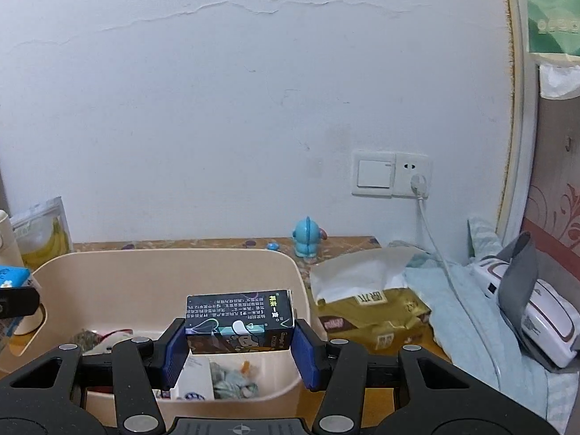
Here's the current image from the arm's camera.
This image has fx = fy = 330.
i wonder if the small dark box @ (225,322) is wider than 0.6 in yes
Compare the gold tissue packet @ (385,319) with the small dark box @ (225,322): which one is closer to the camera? The small dark box is nearer the lens.
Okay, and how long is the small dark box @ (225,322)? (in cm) 4 cm, roughly.
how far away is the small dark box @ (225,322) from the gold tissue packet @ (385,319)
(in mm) Straight line: 245 mm.
